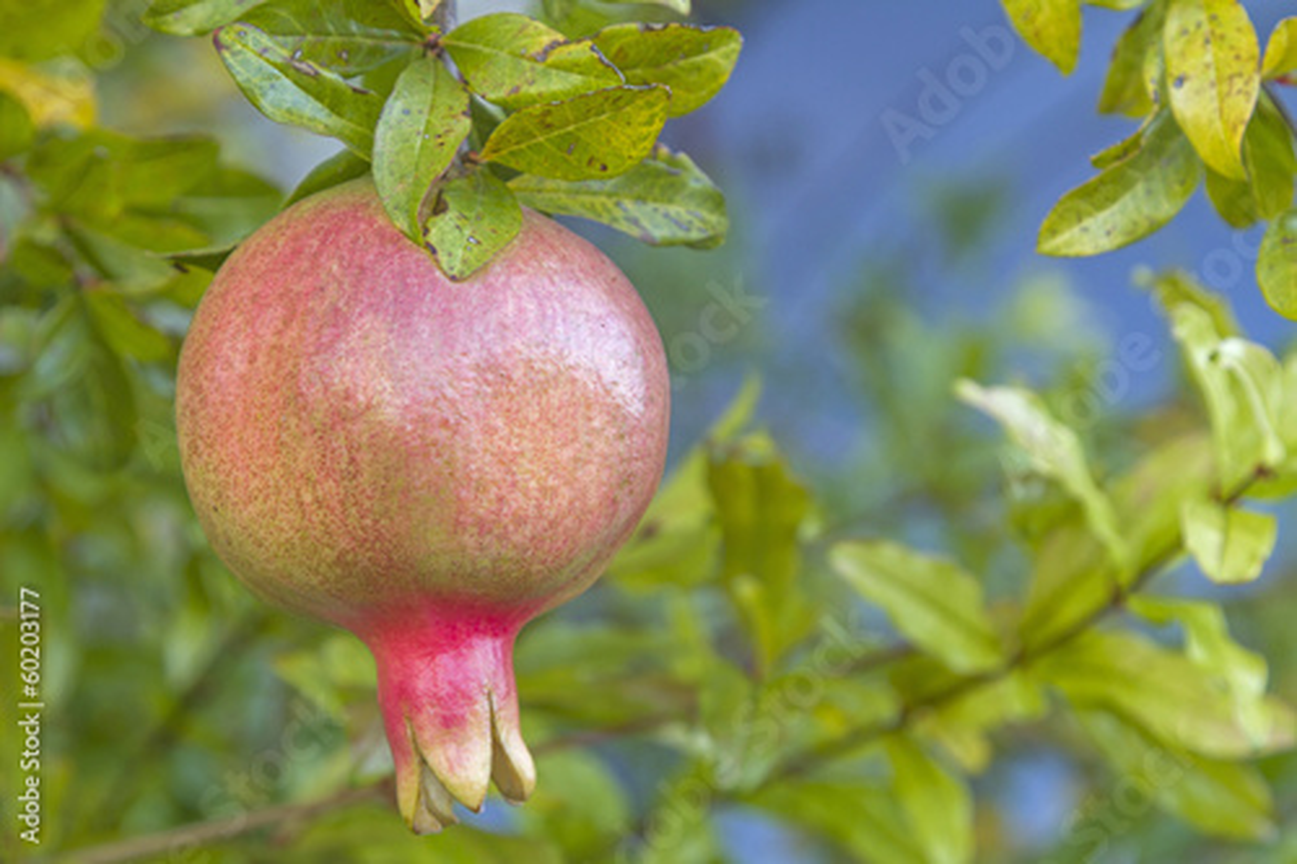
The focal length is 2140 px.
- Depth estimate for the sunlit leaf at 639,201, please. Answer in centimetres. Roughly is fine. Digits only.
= 38
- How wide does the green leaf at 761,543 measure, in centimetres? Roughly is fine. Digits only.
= 2
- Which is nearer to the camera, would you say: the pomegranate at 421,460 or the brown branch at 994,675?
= pomegranate
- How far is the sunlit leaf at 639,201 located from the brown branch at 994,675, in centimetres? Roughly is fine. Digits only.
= 17
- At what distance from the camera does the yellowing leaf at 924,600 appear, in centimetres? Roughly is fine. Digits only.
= 50
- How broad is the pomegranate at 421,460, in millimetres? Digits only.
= 78
